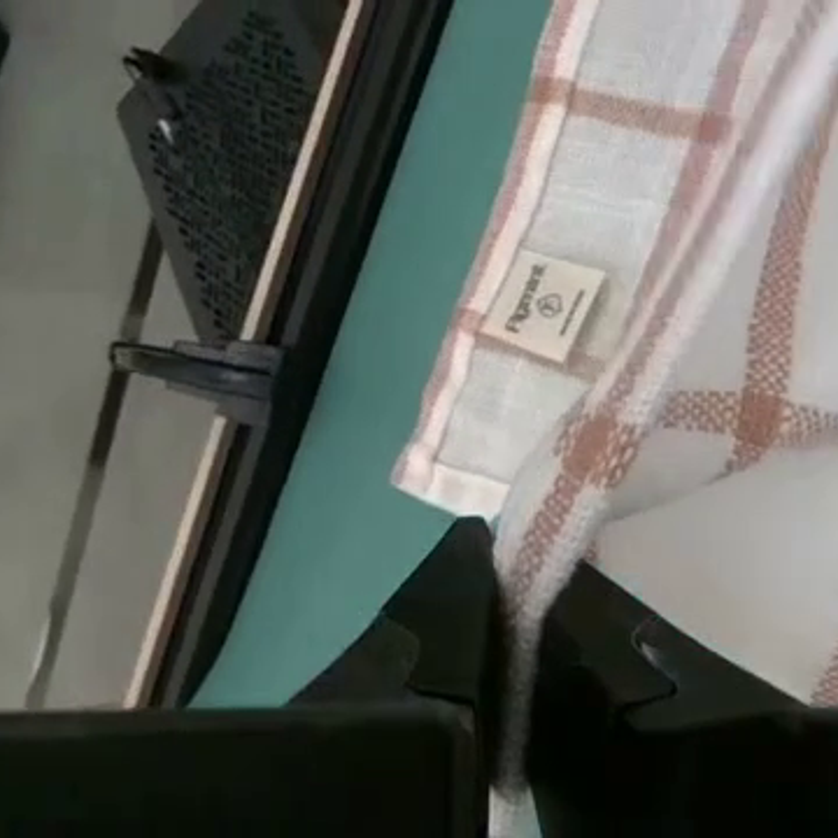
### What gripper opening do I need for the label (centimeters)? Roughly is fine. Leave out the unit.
3

